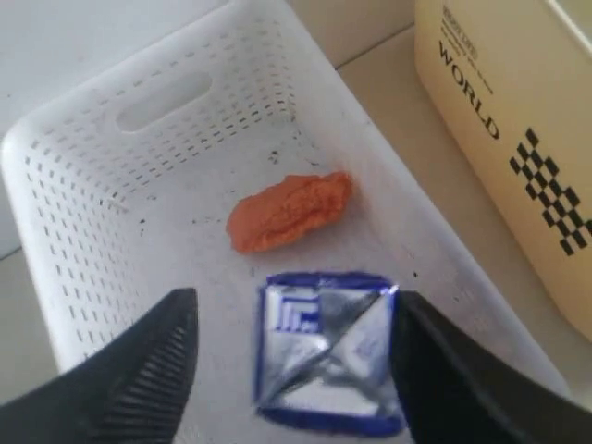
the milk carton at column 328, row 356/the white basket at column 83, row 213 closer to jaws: milk carton
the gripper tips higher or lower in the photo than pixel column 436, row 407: higher
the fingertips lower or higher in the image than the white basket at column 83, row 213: lower
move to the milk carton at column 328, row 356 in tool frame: 0.9 cm to the right; 2.1 cm down; 1.2 cm forward
